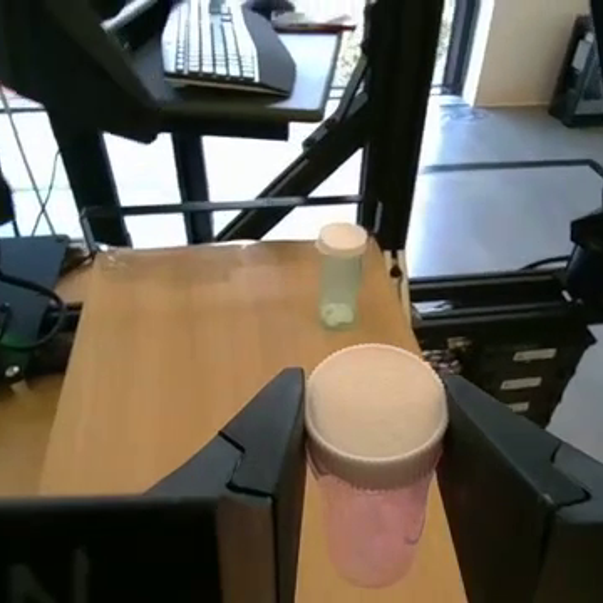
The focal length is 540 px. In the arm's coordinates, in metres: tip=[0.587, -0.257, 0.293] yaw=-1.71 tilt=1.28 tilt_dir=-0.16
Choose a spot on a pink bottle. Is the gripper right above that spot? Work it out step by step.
Pink bottle: pixel (376, 391)
Spot straight below the gripper: (380, 401)
Gap right in the picture ~ -0.002 m
Gap up in the picture ~ -0.003 m
Picture right, in the arm's axes = (cos(yaw), sin(yaw)) = (cos(-1.71), sin(-1.71)) = (-0.139, -0.990)
Picture up, in the arm's axes = (-sin(yaw), cos(yaw)) = (0.990, -0.139)
Move = gap right * picture right + gap up * picture up = -0.002 * (-0.139, -0.990) + (-0.003) * (0.990, -0.139) = (-0.003, 0.002) m
New position = tip + move = (0.587, -0.257) + (-0.003, 0.002) = (0.584, -0.255) m
Length of the move = sqrt((-0.003)**2 + 0.002**2) = 0.004 m
Lined up (within 0.02 m)? 0.004 < 0.02, so yes
